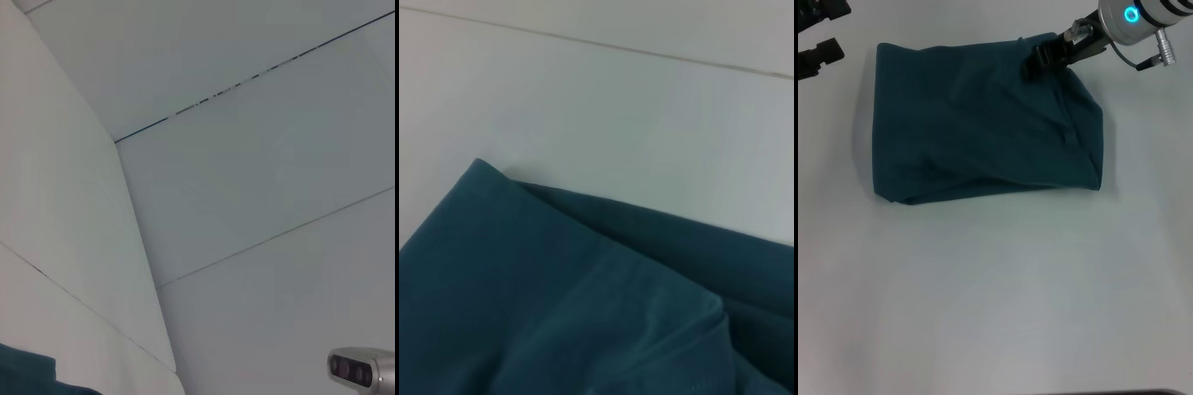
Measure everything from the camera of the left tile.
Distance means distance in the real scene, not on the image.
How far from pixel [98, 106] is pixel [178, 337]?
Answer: 53.0 centimetres.
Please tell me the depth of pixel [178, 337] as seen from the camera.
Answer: 102.3 centimetres.
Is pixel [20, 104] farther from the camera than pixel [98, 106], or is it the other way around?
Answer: Pixel [98, 106].
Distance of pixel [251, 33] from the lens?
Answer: 114.3 centimetres.
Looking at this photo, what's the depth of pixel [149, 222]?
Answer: 116.8 centimetres.
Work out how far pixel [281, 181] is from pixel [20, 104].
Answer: 56.5 centimetres.
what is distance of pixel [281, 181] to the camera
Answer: 111.0 centimetres.
